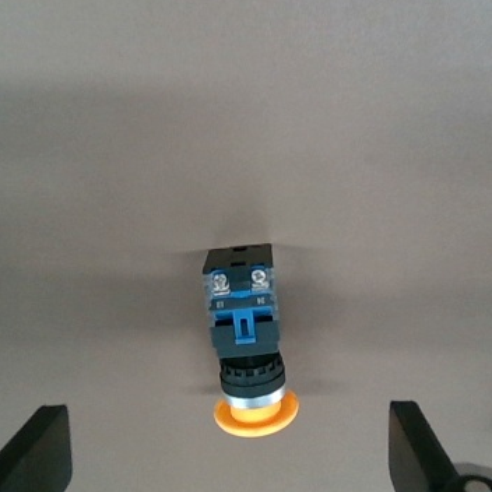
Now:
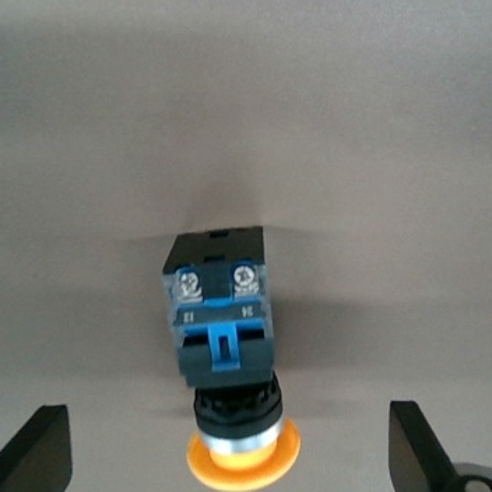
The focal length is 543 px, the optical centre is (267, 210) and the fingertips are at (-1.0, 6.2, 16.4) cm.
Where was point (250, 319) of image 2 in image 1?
[262, 307]
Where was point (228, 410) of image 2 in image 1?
[246, 375]
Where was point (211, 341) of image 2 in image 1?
[235, 322]
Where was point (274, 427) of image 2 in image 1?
[279, 389]
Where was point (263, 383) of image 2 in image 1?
[272, 355]
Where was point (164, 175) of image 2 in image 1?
[199, 206]
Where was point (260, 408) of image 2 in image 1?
[269, 375]
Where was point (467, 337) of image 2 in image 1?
[427, 329]
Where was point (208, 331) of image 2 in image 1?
[233, 315]
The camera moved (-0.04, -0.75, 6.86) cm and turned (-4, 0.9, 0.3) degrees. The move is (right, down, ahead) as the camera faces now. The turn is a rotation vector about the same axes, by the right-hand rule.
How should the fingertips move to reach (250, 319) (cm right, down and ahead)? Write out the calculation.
In image 1: (262, 307)
Lens distortion: small
Without the rotation = (262, 307) rotated by (4, -0.9, -0.3) degrees = (254, 268)
Disparity in y = 268 - 319 = -51 px
Pixels from centre = 268 - 210 = 58 px
Depth = (focal length * move down - pixels from centre * move ahead) / disparity = (543 * (-0.75) - 58 * 6.86) / (-51) = (-407.25 - 397.88) / (-51) = -805.13 / (-51) = 15.8 cm
Right of the camera = (x - centre x) * depth / focal length = (250 - 267) * 15.8 / 543 = -0.5 cm
Down from the camera = (y - centre y) * depth / focal length = (319 - 210) * 15.8 / 543 = 3.2 cm
Offset = (right, down, depth) - fingertips = (-0.5, 3.2, 15.8) - (-1.0, 6.2, 16.4) = (0.5, -3.0, -0.6) cm
If I closed now, would that point be between the fingertips? no
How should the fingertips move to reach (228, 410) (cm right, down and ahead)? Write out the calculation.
In image 1: (246, 375)
Lens distortion: small
Without the rotation = (246, 375) rotated by (4, -0.9, -0.3) degrees = (239, 335)
Disparity in y = 335 - 410 = -75 px
Pixels from centre = 335 - 210 = 125 px
Depth = (focal length * move down - pixels from centre * move ahead) / disparity = (543 * (-0.75) - 125 * 6.86) / (-75) = (-407.25 - 857.5) / (-75) = -1264.75 / (-75) = 16.9 cm
Right of the camera = (x - centre x) * depth / focal length = (228 - 267) * 16.9 / 543 = -1.2 cm
Down from the camera = (y - centre y) * depth / focal length = (410 - 210) * 16.9 / 543 = 6.2 cm
Offset = (right, down, depth) - fingertips = (-1.2, 6.2, 16.9) - (-1.0, 6.2, 16.4) = (-0.2, 0.0, 0.5) cm
If I closed now, would that point be between the fingertips? yes
